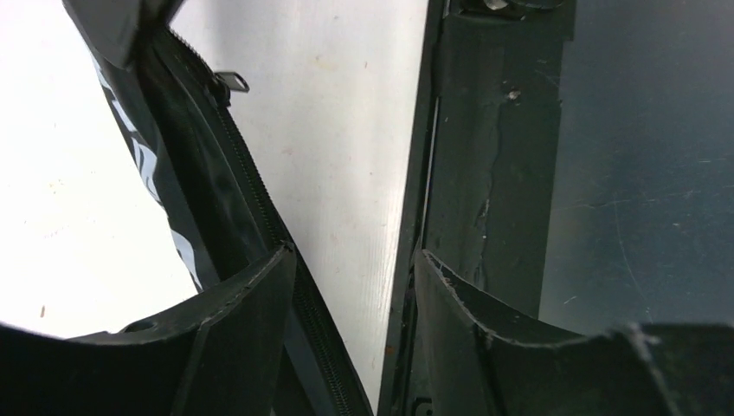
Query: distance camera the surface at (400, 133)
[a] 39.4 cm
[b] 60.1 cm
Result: a
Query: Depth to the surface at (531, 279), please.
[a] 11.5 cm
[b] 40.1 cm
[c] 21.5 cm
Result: b
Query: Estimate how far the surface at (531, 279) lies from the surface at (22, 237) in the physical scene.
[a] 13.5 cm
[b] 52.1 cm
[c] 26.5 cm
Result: b
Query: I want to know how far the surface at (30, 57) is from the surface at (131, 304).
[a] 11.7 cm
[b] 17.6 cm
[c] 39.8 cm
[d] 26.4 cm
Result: d
